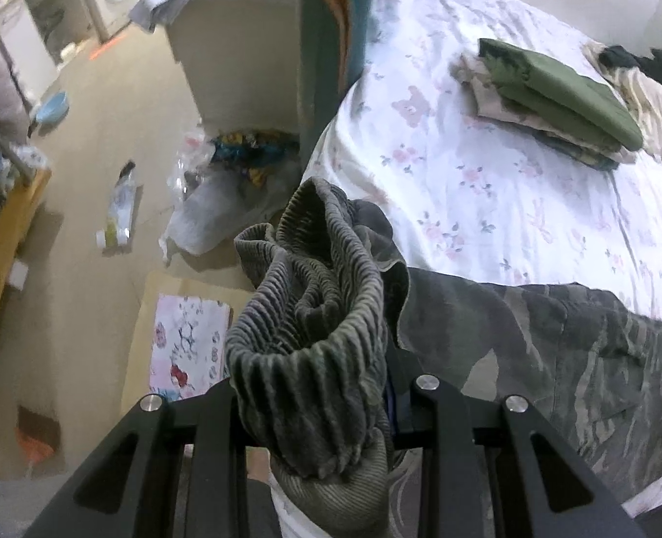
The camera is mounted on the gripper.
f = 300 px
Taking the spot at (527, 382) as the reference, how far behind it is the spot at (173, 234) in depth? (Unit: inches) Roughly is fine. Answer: 19in
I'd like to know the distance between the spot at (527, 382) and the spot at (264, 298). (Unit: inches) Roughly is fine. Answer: 10in
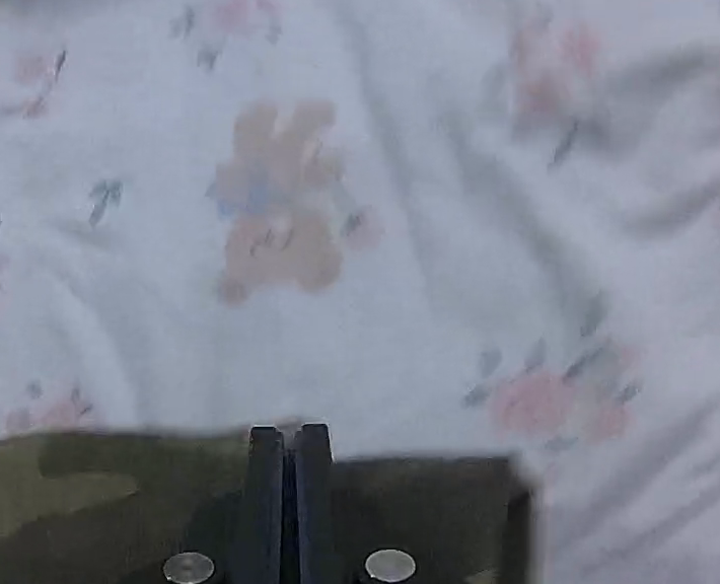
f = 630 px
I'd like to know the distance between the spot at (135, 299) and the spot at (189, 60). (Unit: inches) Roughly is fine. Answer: 4in
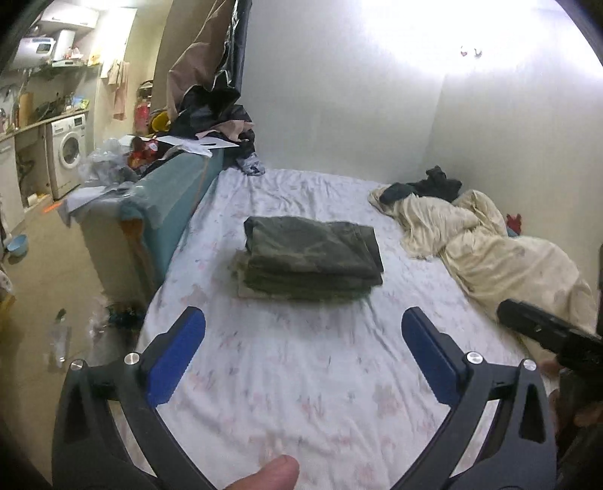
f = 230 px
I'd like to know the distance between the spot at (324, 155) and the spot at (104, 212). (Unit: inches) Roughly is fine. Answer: 56in
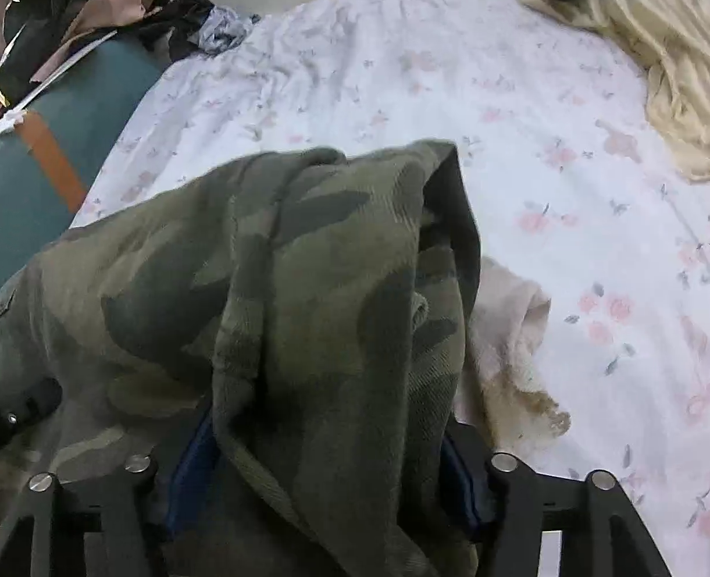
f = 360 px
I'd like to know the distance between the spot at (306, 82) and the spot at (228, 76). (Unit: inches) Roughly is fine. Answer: 8in
